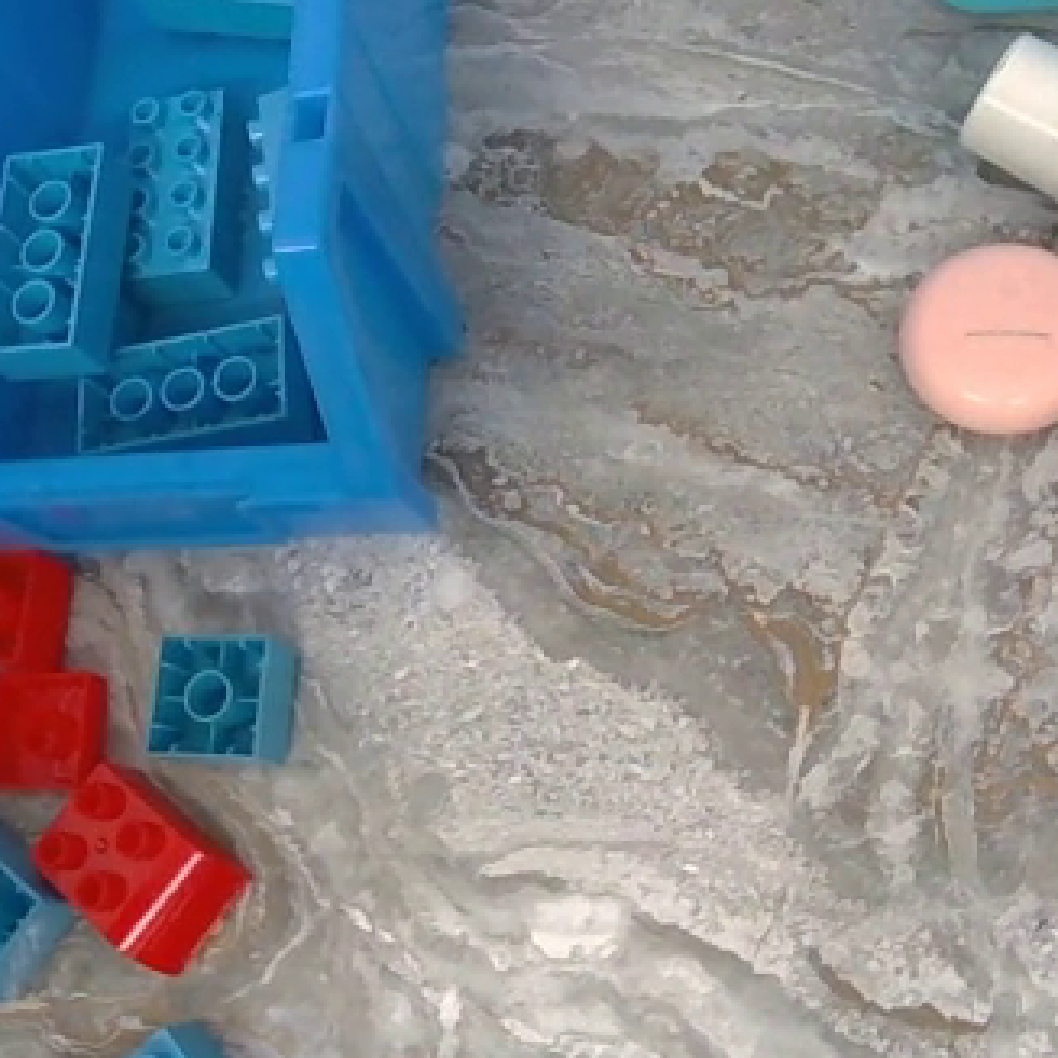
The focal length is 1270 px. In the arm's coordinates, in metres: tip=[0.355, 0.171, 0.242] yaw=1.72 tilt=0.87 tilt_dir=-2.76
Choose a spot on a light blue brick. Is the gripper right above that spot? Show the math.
Light blue brick: at (228, 690)
Where the gripper would land: (758, 972)
Error right in the image ~ -0.126 m
Error up in the image ~ 0.071 m
Image right, in the arm's axes = (cos(yaw), sin(yaw)) = (cos(1.72), sin(1.72)) = (-0.149, 0.989)
Image up, in the arm's axes = (-sin(yaw), cos(yaw)) = (-0.989, -0.149)
Move = error right * image right + error up * image up = -0.126 * (-0.149, 0.989) + 0.071 * (-0.989, -0.149) = (-0.051, -0.135) m
Goal = tip + move = (0.355, 0.171) + (-0.051, -0.135) = (0.304, 0.036) m
Distance to move = sqrt((-0.051)**2 + (-0.135)**2) = 0.144 m
Lined up (within 0.02 m)? 0.144 >= 0.02, so no
